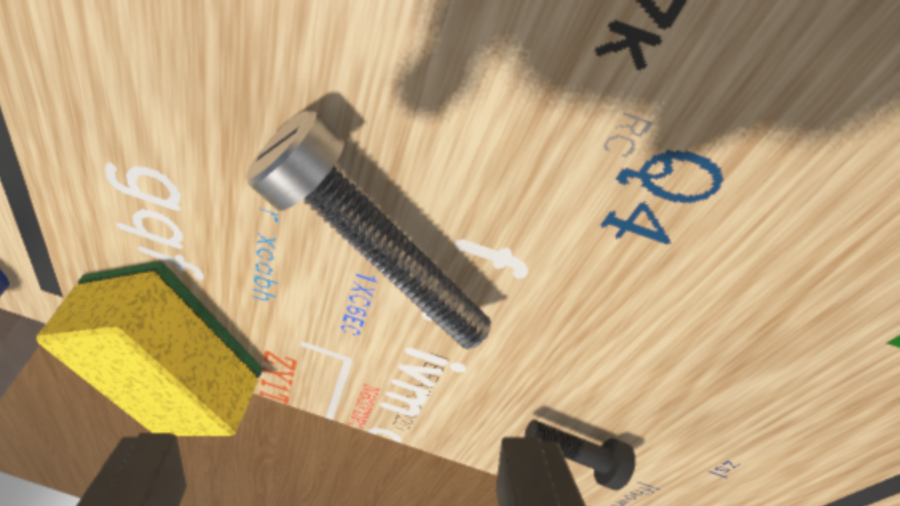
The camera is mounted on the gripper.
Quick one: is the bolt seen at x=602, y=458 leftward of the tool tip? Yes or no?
no

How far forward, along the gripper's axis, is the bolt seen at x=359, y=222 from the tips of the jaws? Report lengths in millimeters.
94 millimeters

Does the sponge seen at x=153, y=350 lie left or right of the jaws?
left

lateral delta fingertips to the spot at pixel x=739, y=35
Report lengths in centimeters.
right: 9.3 centimeters

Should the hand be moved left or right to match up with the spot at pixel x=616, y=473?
right

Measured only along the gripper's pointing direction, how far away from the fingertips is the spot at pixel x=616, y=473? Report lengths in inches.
4.6 inches

